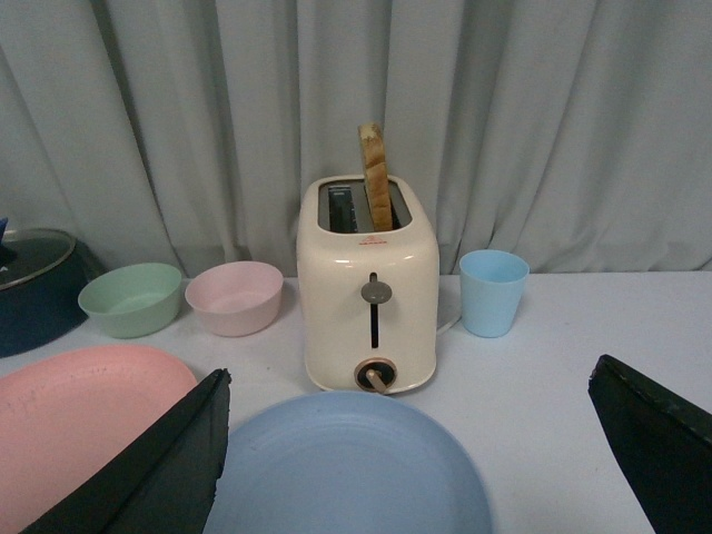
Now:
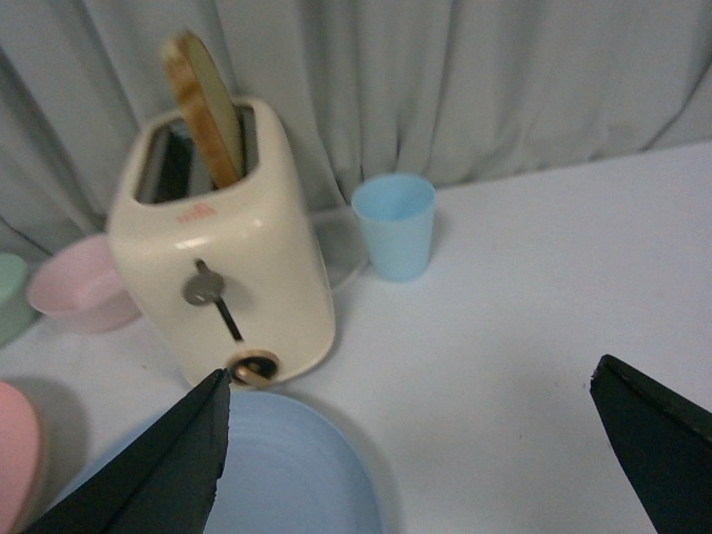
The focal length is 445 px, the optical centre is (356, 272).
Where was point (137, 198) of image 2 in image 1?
[320, 226]
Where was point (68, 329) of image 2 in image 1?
[202, 331]
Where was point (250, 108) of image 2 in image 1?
[395, 183]
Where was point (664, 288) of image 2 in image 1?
out of view
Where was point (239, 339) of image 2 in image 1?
[375, 346]
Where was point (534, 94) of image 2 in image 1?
[609, 207]
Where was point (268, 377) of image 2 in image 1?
[386, 385]
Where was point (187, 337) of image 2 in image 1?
[336, 336]
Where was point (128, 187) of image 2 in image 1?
[311, 219]
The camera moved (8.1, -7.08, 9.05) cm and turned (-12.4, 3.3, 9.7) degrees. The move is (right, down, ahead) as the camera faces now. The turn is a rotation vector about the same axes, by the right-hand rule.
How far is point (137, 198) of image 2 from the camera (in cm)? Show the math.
Match in image 1: (320, 226)
Lens distortion: small
Without the rotation = (320, 226) rotated by (12.4, -3.3, -9.7) degrees = (276, 134)
Parallax in x = 276 − 137 = 139 px
Pixels from centre = 276 − 356 = -80 px
Depth = (focal length × move right − pixels from centre × move ahead) ÷ parallax = (445 × 8.1 − (-80) × 9.05) ÷ 139 = (3604.5 − (-724)) ÷ 139 = 4328.5 ÷ 139 = 31.1 cm
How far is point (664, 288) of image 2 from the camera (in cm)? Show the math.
Match in image 1: out of view, so can't triangulate
Depth by eye ≈ 40.1 cm
